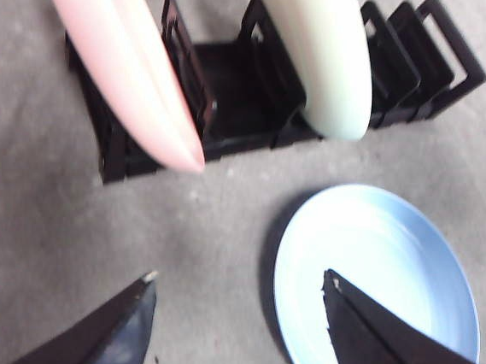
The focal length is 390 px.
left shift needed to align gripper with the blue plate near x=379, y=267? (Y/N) N
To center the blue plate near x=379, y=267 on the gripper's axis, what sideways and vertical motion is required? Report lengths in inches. right by 5 in and down by 5 in
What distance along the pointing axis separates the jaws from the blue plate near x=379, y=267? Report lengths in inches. about 8 in
